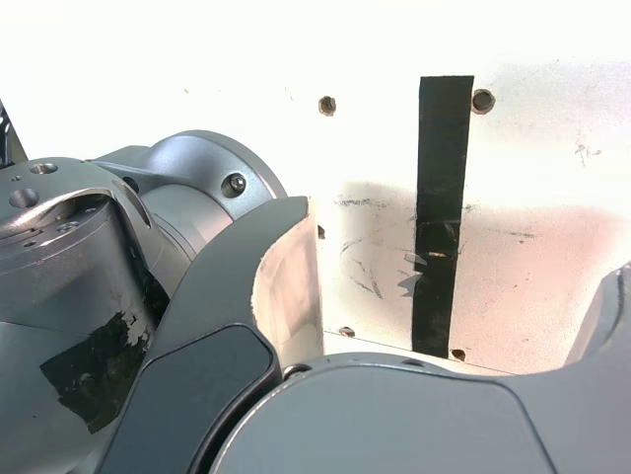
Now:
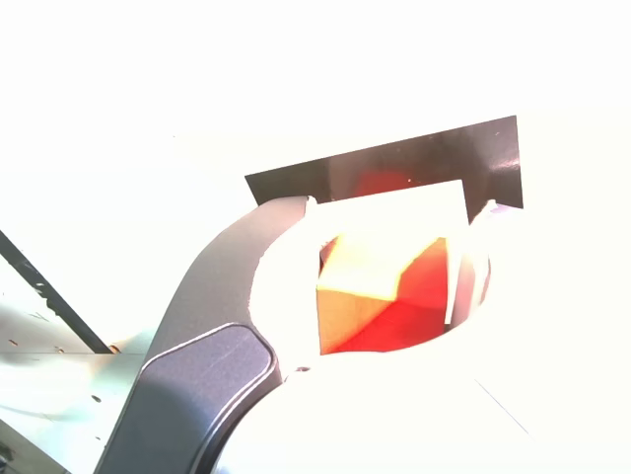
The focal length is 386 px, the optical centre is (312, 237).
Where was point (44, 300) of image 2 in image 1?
[416, 277]
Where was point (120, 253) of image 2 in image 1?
out of view
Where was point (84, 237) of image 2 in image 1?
[622, 226]
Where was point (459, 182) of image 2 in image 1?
out of view
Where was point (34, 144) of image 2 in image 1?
out of view
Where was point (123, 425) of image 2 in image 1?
on the gripper
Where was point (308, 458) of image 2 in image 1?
out of view
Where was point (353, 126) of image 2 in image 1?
out of view
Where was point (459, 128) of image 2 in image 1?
out of view
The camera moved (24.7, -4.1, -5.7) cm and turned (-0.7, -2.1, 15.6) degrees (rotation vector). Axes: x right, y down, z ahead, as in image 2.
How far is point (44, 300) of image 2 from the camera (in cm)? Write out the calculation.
Same point in image 1: (416, 277)
Lens distortion: small
Without the rotation = (416, 277) rotated by (0.7, 2.1, -15.6) degrees = (437, 241)
Parallax in x = 437 − 44 = 393 px
Pixels from centre = 437 − 312 = 125 px
Depth = (focal length × move right − pixels from centre × move ahead) / parallax = (386 × 24.7 − 125 × (-5.7)) / 393 = (9534.2 − (-712.5)) / 393 = 10246.7 / 393 = 26.1 cm
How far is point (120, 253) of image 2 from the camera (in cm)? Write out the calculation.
Same point in image 1: out of view, so can't triangulate
Depth ≈ 20.4 cm
